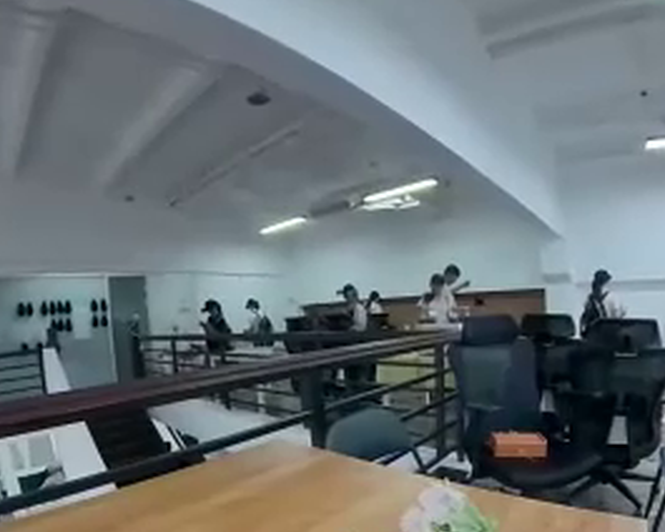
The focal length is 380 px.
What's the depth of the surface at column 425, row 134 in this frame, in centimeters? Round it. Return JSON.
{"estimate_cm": 225}
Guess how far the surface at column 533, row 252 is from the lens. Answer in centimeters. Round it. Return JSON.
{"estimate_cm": 535}
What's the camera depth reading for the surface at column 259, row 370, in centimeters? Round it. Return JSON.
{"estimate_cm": 126}
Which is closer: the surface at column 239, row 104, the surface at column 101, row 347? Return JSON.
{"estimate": "surface at column 239, row 104"}
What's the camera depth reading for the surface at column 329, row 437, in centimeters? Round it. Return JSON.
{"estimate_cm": 111}
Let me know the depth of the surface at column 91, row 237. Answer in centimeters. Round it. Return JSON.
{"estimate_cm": 620}
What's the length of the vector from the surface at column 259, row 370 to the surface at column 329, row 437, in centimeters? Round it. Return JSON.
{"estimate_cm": 34}
